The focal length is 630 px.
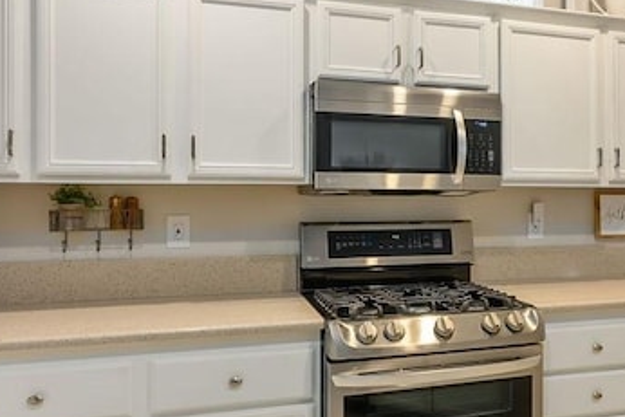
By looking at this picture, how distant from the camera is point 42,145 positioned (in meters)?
2.26

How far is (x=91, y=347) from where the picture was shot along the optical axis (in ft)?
6.59

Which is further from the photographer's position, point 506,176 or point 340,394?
point 506,176

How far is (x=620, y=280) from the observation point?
2.91 meters

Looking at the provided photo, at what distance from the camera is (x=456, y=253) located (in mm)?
2770

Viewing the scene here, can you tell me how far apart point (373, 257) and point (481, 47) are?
1004 millimetres

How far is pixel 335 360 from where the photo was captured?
2044 mm

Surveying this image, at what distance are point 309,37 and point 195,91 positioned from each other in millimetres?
475

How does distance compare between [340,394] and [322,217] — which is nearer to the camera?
[340,394]

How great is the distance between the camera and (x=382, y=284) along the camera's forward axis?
2.71 m

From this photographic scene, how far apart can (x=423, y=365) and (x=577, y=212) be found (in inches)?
56.3

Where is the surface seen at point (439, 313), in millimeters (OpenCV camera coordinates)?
(444, 362, 2133)

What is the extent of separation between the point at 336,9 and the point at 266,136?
1.86 feet

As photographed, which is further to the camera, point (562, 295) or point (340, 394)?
point (562, 295)

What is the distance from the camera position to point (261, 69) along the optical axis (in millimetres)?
2389

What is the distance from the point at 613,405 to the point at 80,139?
223 centimetres

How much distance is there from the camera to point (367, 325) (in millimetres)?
2062

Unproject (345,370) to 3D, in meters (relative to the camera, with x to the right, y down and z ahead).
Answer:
(0.12, 0.53, 2.05)

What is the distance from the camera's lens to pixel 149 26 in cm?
231

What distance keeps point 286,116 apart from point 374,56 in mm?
429

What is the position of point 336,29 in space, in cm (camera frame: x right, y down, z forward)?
(10, -70, 243)
